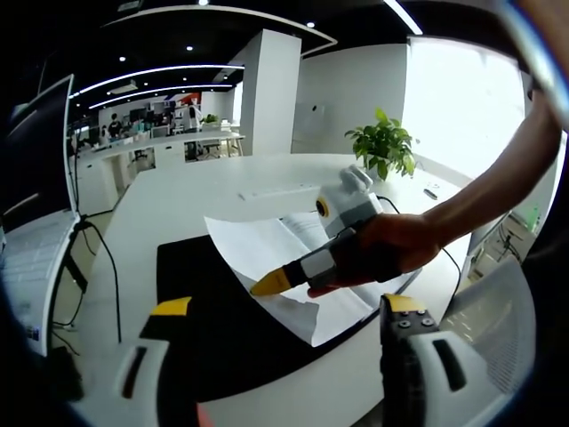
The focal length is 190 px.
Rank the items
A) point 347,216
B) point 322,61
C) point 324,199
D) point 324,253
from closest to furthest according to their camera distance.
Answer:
point 324,253
point 347,216
point 324,199
point 322,61

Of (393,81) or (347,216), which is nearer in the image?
(347,216)

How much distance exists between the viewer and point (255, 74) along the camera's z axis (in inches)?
88.02

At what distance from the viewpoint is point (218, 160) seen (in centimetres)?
98.3

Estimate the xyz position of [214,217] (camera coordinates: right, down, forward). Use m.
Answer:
(-0.186, 0.011, 0.454)

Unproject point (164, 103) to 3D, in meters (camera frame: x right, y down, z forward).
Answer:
(-3.177, -2.820, 3.424)

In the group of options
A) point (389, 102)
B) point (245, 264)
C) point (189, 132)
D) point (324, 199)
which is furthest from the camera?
point (189, 132)

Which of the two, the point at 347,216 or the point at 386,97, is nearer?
the point at 347,216

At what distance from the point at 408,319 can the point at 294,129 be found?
13.119 feet

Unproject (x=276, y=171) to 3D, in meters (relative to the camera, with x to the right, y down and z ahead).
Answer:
(-0.053, -0.193, 0.846)

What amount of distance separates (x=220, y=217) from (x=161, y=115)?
494.0 centimetres

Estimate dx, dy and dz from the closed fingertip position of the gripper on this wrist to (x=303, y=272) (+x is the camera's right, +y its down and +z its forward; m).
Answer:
(0.013, 0.003, 0.071)

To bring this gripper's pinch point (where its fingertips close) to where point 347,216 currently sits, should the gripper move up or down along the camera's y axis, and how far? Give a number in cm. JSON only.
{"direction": "up", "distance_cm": 5.5}

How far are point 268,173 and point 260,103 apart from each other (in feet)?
7.389

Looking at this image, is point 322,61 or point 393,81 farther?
point 322,61

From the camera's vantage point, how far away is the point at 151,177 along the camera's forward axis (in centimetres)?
70.8

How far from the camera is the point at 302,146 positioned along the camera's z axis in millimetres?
3708

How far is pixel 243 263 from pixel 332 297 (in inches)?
6.29

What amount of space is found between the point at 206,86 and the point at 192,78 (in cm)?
69.2

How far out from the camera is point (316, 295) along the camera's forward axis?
0.215 meters

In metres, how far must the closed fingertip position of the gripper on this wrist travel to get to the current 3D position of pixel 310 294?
0.111

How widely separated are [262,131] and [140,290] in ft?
9.471

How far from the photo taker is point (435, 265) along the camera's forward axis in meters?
0.332

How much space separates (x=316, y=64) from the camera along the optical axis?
286.3 centimetres

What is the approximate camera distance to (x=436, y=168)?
1714 mm

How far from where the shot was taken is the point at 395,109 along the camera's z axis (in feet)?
6.511

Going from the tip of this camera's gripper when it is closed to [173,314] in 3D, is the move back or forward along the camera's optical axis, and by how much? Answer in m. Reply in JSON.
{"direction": "back", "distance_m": 0.044}
